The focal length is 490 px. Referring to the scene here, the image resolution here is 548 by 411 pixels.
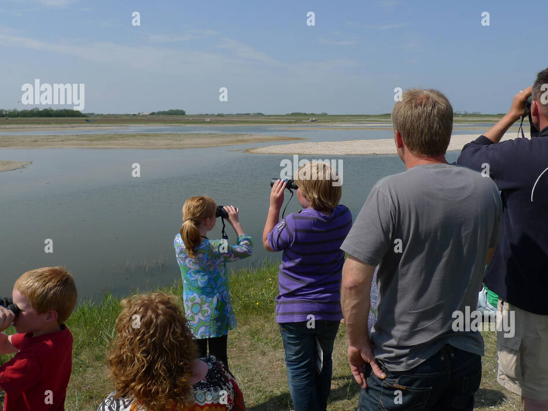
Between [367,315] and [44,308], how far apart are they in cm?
167

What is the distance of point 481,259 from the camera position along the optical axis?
2095 millimetres

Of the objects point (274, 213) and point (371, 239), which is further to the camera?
point (274, 213)

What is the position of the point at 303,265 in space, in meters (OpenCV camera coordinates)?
(0.20, 0.40, 3.25)

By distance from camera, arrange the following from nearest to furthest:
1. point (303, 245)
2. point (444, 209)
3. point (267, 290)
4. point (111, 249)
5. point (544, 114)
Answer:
point (444, 209)
point (544, 114)
point (303, 245)
point (267, 290)
point (111, 249)

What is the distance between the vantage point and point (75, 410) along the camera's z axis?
4140 mm

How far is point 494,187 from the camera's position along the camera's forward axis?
2072mm

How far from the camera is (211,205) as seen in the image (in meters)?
3.73

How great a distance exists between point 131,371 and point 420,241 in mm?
1310

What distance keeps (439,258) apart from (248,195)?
13648 millimetres

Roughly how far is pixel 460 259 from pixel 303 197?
4.54ft

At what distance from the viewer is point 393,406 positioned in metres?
2.07

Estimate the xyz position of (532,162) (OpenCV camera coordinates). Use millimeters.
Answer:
(1355, -227, 2451)

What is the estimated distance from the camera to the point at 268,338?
17.8ft

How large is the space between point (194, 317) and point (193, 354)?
63.3 inches

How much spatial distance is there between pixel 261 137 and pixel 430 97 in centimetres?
4278

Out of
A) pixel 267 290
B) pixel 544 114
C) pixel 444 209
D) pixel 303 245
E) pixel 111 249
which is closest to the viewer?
pixel 444 209

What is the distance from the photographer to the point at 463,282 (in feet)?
6.81

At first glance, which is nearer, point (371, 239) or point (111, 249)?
point (371, 239)

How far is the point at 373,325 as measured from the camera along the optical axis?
2.28 meters

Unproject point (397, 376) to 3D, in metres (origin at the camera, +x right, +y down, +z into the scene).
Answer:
(0.53, 0.74, 2.07)

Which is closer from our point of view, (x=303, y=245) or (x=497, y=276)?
(x=497, y=276)

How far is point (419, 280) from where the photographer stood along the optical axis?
6.74ft
